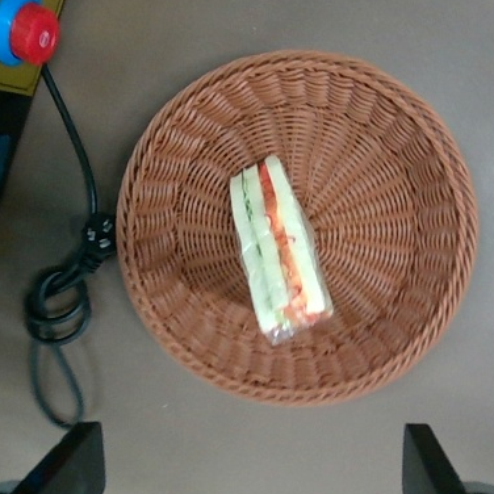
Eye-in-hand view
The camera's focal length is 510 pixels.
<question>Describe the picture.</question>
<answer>A wrapped sandwich lies in a round brown woven basket on a grey surface, with a black cable to the left and dark gripper fingers at the bottom edge.</answer>
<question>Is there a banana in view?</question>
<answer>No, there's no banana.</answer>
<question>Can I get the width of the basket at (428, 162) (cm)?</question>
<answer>~29.1cm</answer>
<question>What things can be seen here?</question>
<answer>A round woven basket, a wrapped sandwich, a coiled black cable, a red and blue knob or button, and two dark gripper fingers.</answer>
